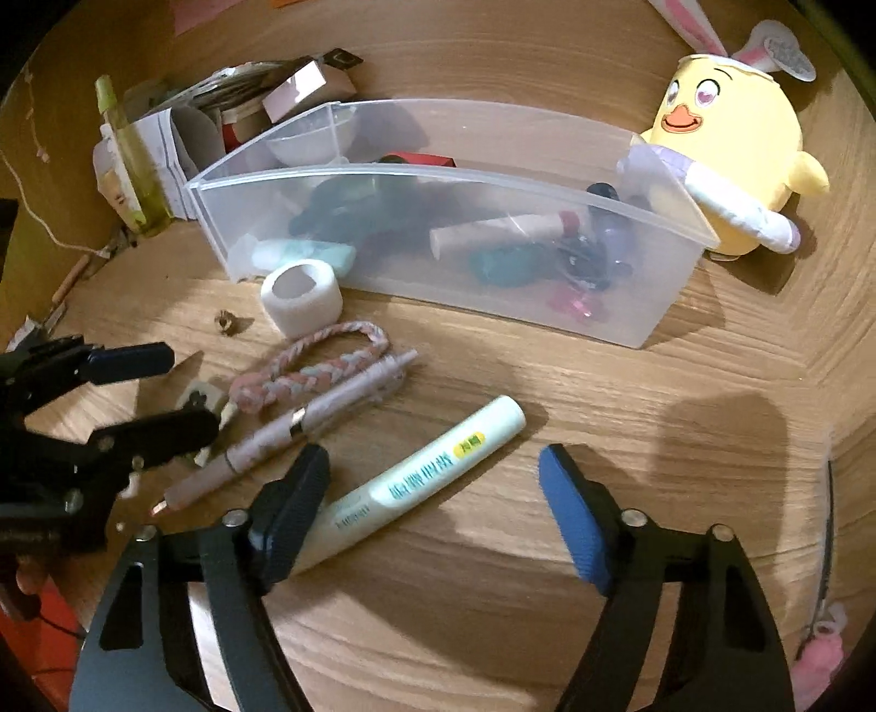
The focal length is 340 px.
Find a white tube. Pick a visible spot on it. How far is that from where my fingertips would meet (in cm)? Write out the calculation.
Where the fingertips would meet: at (434, 457), depth: about 12.9 cm
White tube: at (393, 493), depth: about 10.5 cm
Ahead = object depth - fingertip depth = 10.5 - 12.9 = -2.4 cm
Right of the fingertips: about -1.3 cm
Down from the fingertips: about 0.6 cm
Straight-line distance = sqrt(ahead^2 + right^2 + down^2) = sqrt((-2.4)^2 + (-1.3)^2 + 0.6^2) = 2.8 cm
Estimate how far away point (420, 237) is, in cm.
13.8
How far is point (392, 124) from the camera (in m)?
0.225
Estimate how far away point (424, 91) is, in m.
0.271
